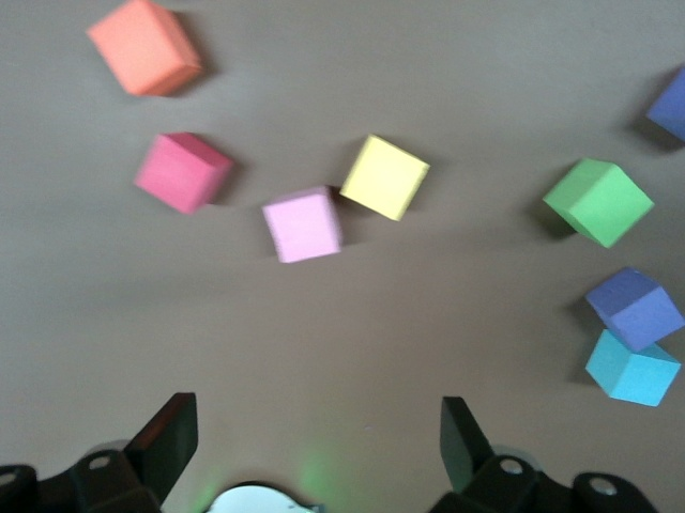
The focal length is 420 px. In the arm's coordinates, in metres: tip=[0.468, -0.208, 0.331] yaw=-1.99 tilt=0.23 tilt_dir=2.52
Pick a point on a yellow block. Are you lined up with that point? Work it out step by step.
Yellow block: pixel (386, 175)
Going straight down, the gripper lands at: (350, 224)
Error right in the picture ≈ 0.039 m
Error up in the picture ≈ 0.062 m
Picture right, in the arm's axes = (cos(yaw), sin(yaw)) = (cos(-1.99), sin(-1.99)) = (-0.407, -0.913)
Picture up, in the arm's axes = (-sin(yaw), cos(yaw)) = (0.913, -0.407)
Move = error right * picture right + error up * picture up = 0.039 * (-0.407, -0.913) + 0.062 * (0.913, -0.407) = (0.041, -0.061) m
Goal = tip + move = (0.468, -0.208) + (0.041, -0.061) = (0.509, -0.269) m
Distance to move = sqrt(0.041^2 + (-0.061)^2) = 0.073 m
Lined up (within 0.02 m)? 0.073 >= 0.02, so no
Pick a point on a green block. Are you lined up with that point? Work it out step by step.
Green block: pixel (597, 200)
Going straight down, the gripper lands at: (350, 224)
Error right in the picture ≈ 0.245 m
Error up in the picture ≈ 0.038 m
Picture right, in the arm's axes = (cos(yaw), sin(yaw)) = (cos(-1.99), sin(-1.99)) = (-0.407, -0.913)
Picture up, in the arm's axes = (-sin(yaw), cos(yaw)) = (0.913, -0.407)
Move = error right * picture right + error up * picture up = 0.245 * (-0.407, -0.913) + 0.038 * (0.913, -0.407) = (-0.065, -0.239) m
Goal = tip + move = (0.468, -0.208) + (-0.065, -0.239) = (0.403, -0.447) m
Distance to move = sqrt((-0.065)^2 + (-0.239)^2) = 0.248 m
Lined up (within 0.02 m)? 0.248 >= 0.02, so no
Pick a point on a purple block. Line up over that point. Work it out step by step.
Purple block: pixel (634, 305)
Going straight down, the gripper lands at: (350, 224)
Error right in the picture ≈ 0.305 m
Error up in the picture ≈ -0.076 m
Picture right, in the arm's axes = (cos(yaw), sin(yaw)) = (cos(-1.99), sin(-1.99)) = (-0.407, -0.913)
Picture up, in the arm's axes = (-sin(yaw), cos(yaw)) = (0.913, -0.407)
Move = error right * picture right + error up * picture up = 0.305 * (-0.407, -0.913) + (-0.076) * (0.913, -0.407) = (-0.194, -0.248) m
Goal = tip + move = (0.468, -0.208) + (-0.194, -0.248) = (0.274, -0.456) m
Distance to move = sqrt((-0.194)^2 + (-0.248)^2) = 0.315 m
Lined up before the move (within 0.02 m)? 0.315 >= 0.02, so no
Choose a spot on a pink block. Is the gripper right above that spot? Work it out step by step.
Pink block: pixel (184, 171)
Going straight down, the gripper lands at: (350, 224)
Error right in the picture ≈ -0.161 m
Error up in the picture ≈ 0.069 m
Picture right, in the arm's axes = (cos(yaw), sin(yaw)) = (cos(-1.99), sin(-1.99)) = (-0.407, -0.913)
Picture up, in the arm's axes = (-sin(yaw), cos(yaw)) = (0.913, -0.407)
Move = error right * picture right + error up * picture up = -0.161 * (-0.407, -0.913) + 0.069 * (0.913, -0.407) = (0.129, 0.119) m
Goal = tip + move = (0.468, -0.208) + (0.129, 0.119) = (0.597, -0.089) m
Distance to move = sqrt(0.129^2 + 0.119^2) = 0.176 m
Lined up (within 0.02 m)? 0.176 >= 0.02, so no
